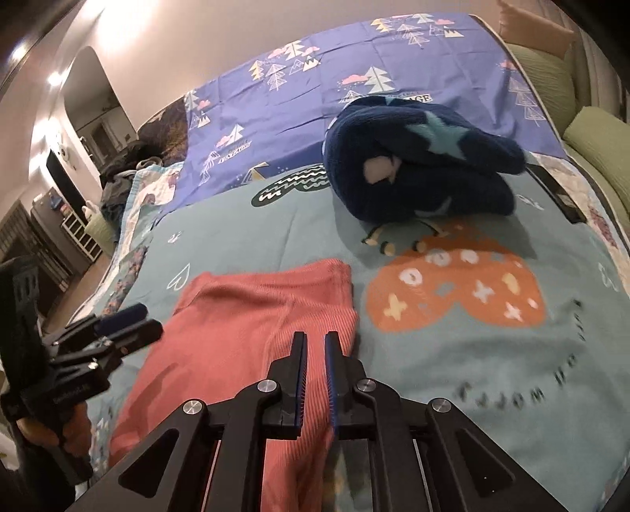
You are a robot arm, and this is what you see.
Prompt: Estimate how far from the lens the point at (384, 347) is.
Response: Approximately 0.158 m.

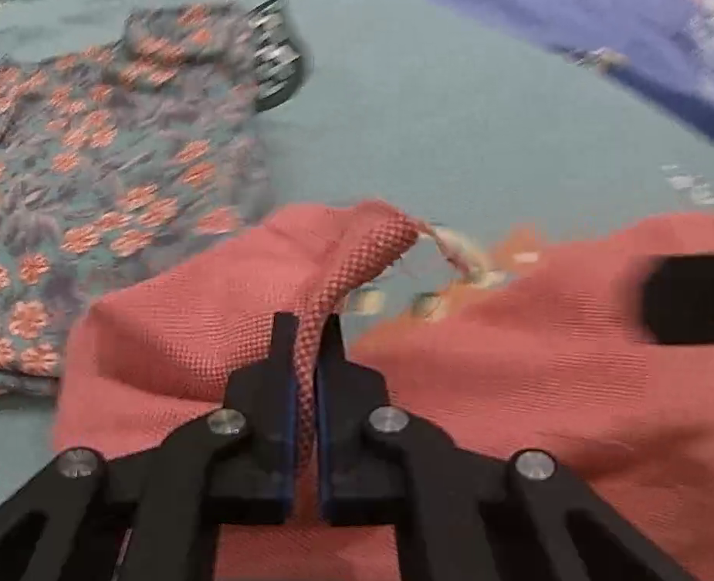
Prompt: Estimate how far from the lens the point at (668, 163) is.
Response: Approximately 0.264 m.

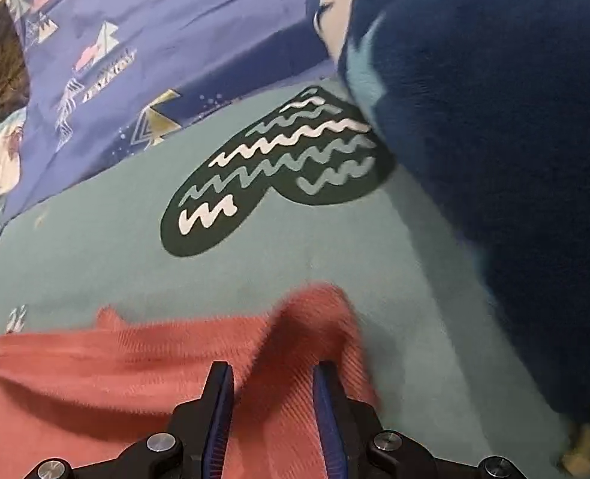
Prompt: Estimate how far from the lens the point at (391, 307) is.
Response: Approximately 0.136 m.

